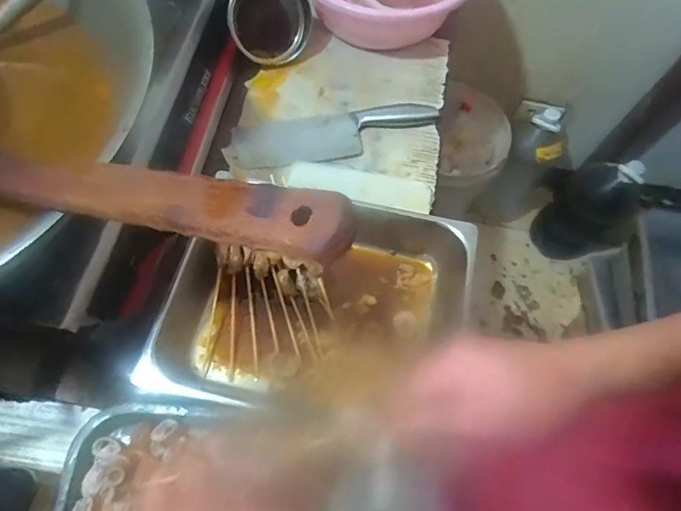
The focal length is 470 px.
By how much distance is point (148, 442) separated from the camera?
1.367ft

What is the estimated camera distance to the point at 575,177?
1.413m

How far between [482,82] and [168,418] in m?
1.178

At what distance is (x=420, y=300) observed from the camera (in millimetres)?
561

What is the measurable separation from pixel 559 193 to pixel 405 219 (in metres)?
1.088

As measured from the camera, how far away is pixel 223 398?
0.447 m

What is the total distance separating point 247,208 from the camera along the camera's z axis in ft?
0.796

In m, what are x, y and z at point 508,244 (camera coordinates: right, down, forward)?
(0.539, -0.036, 1.495)

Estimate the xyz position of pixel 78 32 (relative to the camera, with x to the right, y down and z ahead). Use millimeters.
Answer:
(-267, -228, 476)

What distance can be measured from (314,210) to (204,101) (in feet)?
1.696

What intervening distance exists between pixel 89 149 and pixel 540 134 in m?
1.097

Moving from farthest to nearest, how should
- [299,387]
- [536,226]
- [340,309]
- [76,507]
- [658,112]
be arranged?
[536,226]
[658,112]
[340,309]
[299,387]
[76,507]

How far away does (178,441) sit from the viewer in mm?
421

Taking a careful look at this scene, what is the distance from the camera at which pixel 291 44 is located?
28.95 inches

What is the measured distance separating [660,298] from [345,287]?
3.253 ft

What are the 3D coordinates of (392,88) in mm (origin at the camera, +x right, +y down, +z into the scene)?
(80, -256, 713)

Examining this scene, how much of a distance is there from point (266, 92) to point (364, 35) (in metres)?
0.179

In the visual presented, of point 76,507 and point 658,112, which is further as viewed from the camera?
point 658,112

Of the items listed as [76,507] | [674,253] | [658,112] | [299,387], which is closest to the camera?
[76,507]

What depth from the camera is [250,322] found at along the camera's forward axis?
1.733 ft

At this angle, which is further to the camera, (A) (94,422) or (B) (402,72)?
(B) (402,72)

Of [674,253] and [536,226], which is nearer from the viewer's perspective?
[674,253]

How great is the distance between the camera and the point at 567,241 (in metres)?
1.565
